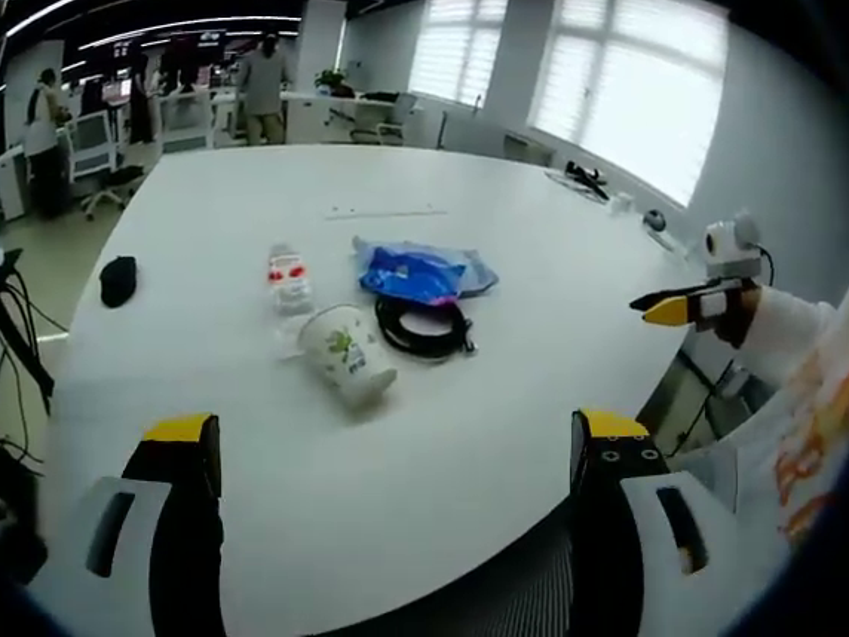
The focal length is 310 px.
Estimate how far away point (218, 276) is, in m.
0.397
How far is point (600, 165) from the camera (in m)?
2.067
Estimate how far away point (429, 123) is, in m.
3.326
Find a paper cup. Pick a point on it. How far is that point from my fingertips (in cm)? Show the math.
Where the fingertips would meet: at (388, 399), depth: about 12.4 cm
Paper cup: at (340, 343), depth: about 27.4 cm
Forward = object depth - fingertip depth = 27.4 - 12.4 = 15.0 cm
Right of the fingertips: about -4.6 cm
Down from the fingertips: about 0.8 cm
Straight-line distance = sqrt(forward^2 + right^2 + down^2) = sqrt(15.0^2 + (-4.6)^2 + 0.8^2) = 15.7 cm
